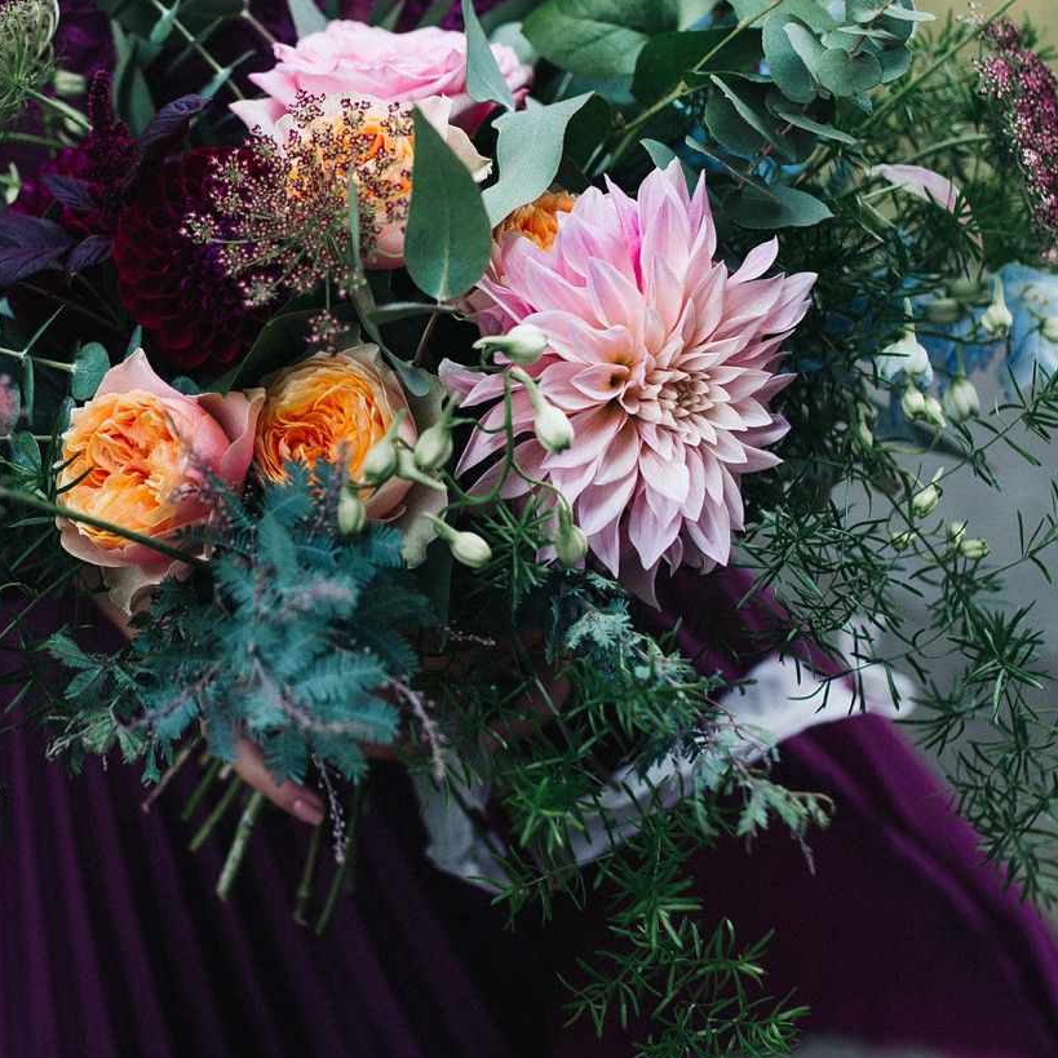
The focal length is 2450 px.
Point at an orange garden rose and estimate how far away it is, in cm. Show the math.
Pixel: (146, 470)
Edge pixels: (96, 565), (186, 398)
Apparent size = √((186 - 96)² + (565 - 398)²) = 190 px
Real size ≈ 6.1 cm
Depth = focal length · real size / apparent size = 2450 · 6.1 / 190 = 78.7 cm
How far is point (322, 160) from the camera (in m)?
0.786
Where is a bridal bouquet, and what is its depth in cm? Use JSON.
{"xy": [456, 392], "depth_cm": 79.8}
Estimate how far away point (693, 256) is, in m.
0.793
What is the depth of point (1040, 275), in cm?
88.7
